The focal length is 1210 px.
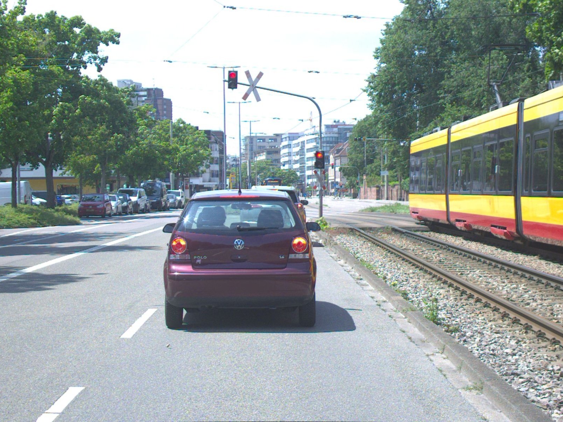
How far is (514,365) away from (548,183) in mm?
14672

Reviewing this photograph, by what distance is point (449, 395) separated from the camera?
8.72 meters

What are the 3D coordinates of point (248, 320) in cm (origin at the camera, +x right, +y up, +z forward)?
(-35, -117, 1302)

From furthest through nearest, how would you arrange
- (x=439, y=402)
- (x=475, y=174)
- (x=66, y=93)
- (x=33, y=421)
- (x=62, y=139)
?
(x=62, y=139)
(x=66, y=93)
(x=475, y=174)
(x=439, y=402)
(x=33, y=421)

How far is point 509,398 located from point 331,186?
1634 inches

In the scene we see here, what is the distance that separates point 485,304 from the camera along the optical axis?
53.3 feet

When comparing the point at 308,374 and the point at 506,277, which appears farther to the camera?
the point at 506,277

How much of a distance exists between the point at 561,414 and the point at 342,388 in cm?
176

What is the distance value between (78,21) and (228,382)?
62.4 m

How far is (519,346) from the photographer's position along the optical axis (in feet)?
37.9

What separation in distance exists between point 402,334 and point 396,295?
161 inches

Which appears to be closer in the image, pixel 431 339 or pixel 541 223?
pixel 431 339

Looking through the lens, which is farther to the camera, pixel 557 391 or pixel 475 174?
pixel 475 174

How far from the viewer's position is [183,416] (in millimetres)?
7991

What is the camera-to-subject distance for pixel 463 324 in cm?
1311

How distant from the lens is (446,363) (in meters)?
10.5

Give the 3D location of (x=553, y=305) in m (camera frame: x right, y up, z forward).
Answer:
(3.58, -1.24, 15.90)

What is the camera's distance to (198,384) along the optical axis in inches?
360

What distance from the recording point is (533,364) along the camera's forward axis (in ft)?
33.5

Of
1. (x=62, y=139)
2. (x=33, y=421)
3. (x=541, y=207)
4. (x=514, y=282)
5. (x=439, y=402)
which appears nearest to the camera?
(x=33, y=421)

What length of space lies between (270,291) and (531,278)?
942 centimetres

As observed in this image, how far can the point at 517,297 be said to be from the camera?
1710 centimetres

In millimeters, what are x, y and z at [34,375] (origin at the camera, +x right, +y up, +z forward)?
(-1971, -1305, 9608)
